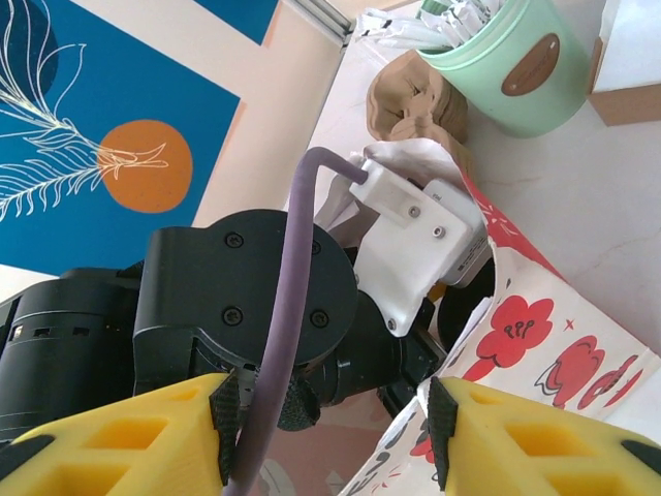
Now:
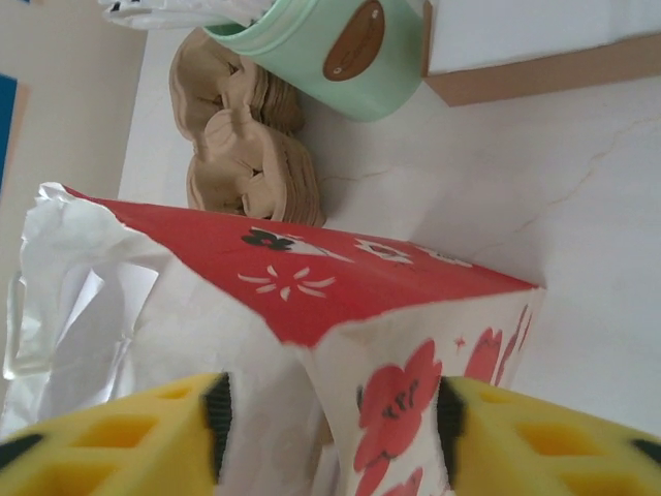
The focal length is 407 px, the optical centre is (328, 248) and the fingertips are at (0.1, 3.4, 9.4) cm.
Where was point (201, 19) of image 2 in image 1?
[418, 44]
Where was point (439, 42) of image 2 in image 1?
[605, 67]
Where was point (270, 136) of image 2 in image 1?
[446, 137]
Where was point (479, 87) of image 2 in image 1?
[638, 105]
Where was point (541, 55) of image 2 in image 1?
out of view
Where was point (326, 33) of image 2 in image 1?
[512, 56]
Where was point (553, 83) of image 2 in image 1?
out of view
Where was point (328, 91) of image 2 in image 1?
[501, 104]
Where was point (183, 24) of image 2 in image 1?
[405, 46]
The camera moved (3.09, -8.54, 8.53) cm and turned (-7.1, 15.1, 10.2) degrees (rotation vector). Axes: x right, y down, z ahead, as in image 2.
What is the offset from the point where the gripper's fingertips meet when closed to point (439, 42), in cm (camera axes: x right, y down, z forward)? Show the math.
In image 1: (605, 67)
Lens distortion: small
With the camera's turn undone = (605, 67) rotated by (7.1, -15.1, -10.2) degrees = (446, -6)
Shift in y = -6 - 42 = -48 px
Pixels from centre = -6 - 248 = -254 px
Depth = (focal length × move down - pixels from centre × move ahead) / shift = (407 × (-8.54) - (-254) × 8.53) / (-48) = (-3475.78 - (-2166.62)) / (-48) = -1309.16 / (-48) = 27.3 cm
Right of the camera = (x - centre x) × depth / focal length = (439 - 328) × 27.3 / 407 = 7.4 cm
Down from the camera = (y - centre y) × depth / focal length = (42 - 248) × 27.3 / 407 = -13.8 cm
From the fingertips = (right, down, depth) - fingertips = (7.4, -13.8, 27.3) - (0.1, 3.4, 9.4) = (7.3, -17.2, 17.9) cm
Between the fingers? no
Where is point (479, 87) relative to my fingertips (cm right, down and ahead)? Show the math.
In image 1: (638, 105)
Lens distortion: small
With the camera's turn undone = (638, 105) rotated by (7.1, -15.1, -10.2) degrees = (476, 30)
Shift in y = 30 - 87 = -57 px
Pixels from centre = 30 - 248 = -218 px
Depth = (focal length × move down - pixels from centre × move ahead) / shift = (407 × (-8.54) - (-218) × 8.53) / (-57) = (-3475.78 - (-1859.54)) / (-57) = -1616.24 / (-57) = 28.4 cm
Right of the camera ≈ 10.7 cm
Down from the camera ≈ -11.3 cm
From the fingertips = (right, down, depth) - fingertips = (10.7, -11.3, 28.4) - (0.1, 3.4, 9.4) = (10.6, -14.7, 19.0) cm
Between the fingers? no
